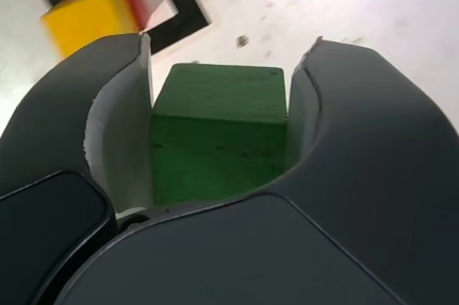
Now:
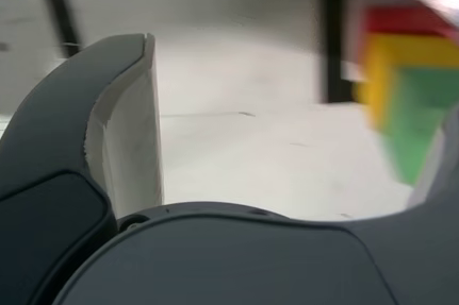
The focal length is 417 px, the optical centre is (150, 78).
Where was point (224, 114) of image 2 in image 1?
hidden
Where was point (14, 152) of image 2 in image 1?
on the gripper
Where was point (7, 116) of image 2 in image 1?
out of view
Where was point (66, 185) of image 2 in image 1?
on the gripper
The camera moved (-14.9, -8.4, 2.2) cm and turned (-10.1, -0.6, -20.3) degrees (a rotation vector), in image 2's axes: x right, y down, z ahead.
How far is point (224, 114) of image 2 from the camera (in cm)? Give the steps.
Match in image 1: hidden, so can't triangulate
Depth by eye ~ 32.2 cm
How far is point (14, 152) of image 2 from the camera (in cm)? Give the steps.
Match in image 1: it moves with the camera, so can't triangulate
Depth by eye ~ 8.0 cm
